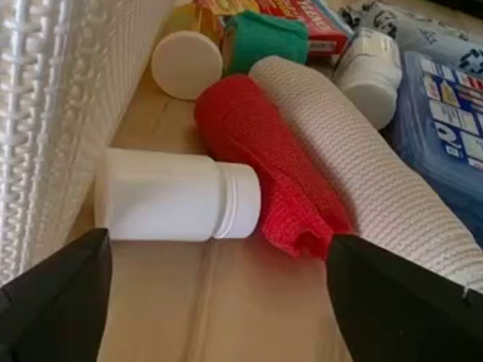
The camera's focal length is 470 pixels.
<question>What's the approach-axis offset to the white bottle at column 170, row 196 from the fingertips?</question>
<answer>8.6 centimeters.</answer>
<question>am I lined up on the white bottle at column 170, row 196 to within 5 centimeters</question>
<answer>Yes.</answer>
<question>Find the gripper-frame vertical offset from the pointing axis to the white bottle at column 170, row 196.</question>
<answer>Down by 2.4 centimeters.</answer>
